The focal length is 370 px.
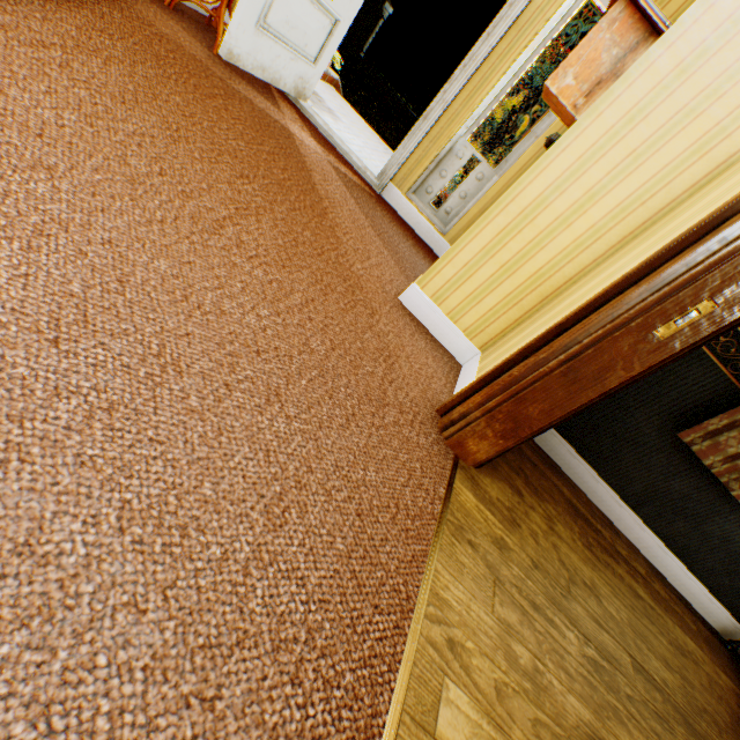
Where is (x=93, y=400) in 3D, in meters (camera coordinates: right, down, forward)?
(-0.70, 0.08, 0.93)

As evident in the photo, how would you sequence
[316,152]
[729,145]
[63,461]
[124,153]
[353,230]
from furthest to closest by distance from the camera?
[316,152] → [353,230] → [729,145] → [124,153] → [63,461]

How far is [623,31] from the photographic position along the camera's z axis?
1.86 metres

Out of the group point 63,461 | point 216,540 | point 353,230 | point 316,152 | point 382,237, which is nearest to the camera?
point 63,461

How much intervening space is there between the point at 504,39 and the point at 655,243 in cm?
262

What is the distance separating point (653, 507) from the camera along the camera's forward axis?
102 inches

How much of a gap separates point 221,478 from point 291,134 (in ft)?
10.5

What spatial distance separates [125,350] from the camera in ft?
3.49

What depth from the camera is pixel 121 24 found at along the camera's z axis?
231 cm

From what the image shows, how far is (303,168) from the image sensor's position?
2.91 metres

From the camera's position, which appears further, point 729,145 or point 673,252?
point 729,145

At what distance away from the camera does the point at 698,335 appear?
1.32 metres

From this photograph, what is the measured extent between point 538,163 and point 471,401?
53.6 inches

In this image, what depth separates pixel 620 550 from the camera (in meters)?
2.53

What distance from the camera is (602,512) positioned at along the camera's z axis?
2.73 m

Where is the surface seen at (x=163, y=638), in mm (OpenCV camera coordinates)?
(-421, 548, 755)

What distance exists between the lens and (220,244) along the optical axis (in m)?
1.64

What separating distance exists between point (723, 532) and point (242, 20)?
5079mm

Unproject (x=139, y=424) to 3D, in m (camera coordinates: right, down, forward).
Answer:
(-0.60, 0.14, 0.97)

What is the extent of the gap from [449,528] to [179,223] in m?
1.69

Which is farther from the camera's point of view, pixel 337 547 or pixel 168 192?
pixel 168 192

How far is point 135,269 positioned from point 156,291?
10 centimetres
